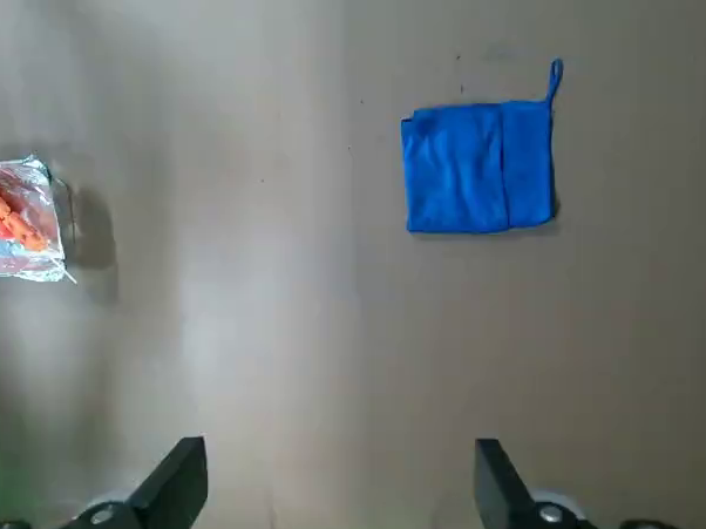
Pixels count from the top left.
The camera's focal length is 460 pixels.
1. Work out how far left or right the bright blue cloth at 477,161 is from the claw. In inches, please.
5.3 to the right
2. Robot, how far forward along the gripper's axis is the bright blue cloth at 477,161 from your fingertips (inches)? Digits only.
15.6
